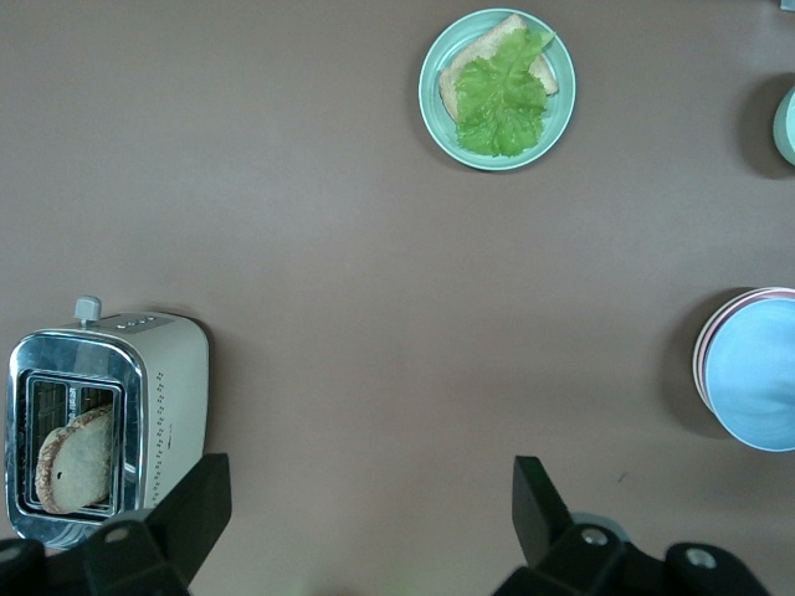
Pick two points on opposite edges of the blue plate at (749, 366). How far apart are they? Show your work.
Physical span ≈ 18.7 cm
Opposite edges: (749, 304), (749, 445)
Span in pixels = 445 - 304 = 141 px
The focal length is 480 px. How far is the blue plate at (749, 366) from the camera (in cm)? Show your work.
Depth = focal length · physical span / span in pixels = 480 · 18.7 / 141 = 63.7 cm
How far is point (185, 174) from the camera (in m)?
0.656
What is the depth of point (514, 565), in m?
0.704
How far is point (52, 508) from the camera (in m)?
0.487
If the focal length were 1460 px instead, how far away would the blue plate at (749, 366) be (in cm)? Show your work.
Depth = focal length · physical span / span in pixels = 1460 · 18.7 / 141 = 193.6 cm
